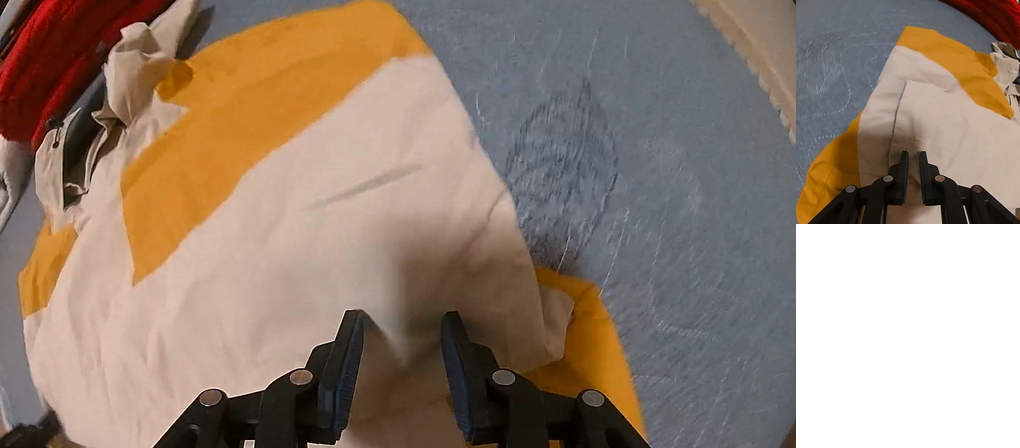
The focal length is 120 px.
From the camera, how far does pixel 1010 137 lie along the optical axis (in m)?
0.19

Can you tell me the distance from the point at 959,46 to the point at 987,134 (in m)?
0.20

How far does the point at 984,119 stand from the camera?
17.8 cm

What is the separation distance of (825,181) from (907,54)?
207 millimetres

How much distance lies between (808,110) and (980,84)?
283 mm

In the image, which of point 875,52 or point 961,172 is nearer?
point 961,172

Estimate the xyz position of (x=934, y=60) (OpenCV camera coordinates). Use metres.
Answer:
(0.043, -0.087, 0.191)

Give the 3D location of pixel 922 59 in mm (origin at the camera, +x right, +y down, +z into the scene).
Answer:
(21, -81, 178)

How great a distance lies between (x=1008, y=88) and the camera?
0.24m

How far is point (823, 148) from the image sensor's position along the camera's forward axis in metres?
0.12

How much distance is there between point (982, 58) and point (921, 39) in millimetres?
144

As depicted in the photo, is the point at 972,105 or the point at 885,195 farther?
the point at 972,105

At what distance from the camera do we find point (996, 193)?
15.1 centimetres

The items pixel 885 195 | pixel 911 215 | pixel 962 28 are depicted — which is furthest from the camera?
pixel 962 28

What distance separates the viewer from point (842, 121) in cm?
14.2

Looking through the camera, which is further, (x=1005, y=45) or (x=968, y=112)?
(x=1005, y=45)

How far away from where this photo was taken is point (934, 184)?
2.76 inches

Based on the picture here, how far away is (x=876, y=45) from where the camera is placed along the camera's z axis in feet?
0.65

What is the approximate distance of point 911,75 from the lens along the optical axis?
0.17 meters

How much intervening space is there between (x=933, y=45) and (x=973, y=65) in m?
0.09

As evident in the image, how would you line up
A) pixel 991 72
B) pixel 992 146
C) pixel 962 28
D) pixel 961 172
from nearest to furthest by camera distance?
pixel 961 172 → pixel 992 146 → pixel 991 72 → pixel 962 28

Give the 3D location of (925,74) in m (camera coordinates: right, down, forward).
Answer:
(0.025, -0.054, 0.170)

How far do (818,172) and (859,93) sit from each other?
0.12 metres
